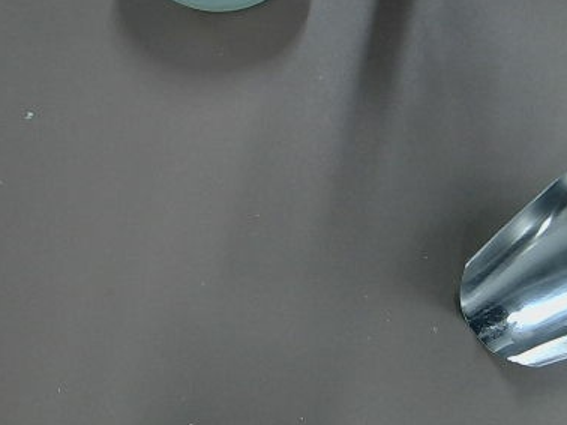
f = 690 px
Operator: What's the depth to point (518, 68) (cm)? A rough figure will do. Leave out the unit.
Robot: 45
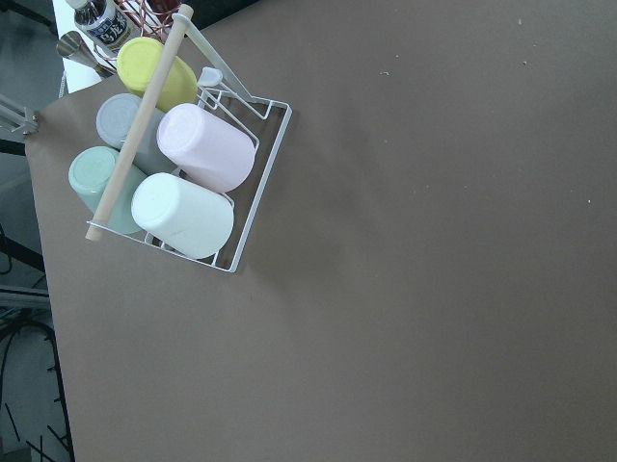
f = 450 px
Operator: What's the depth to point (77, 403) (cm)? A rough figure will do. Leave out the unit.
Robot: 58
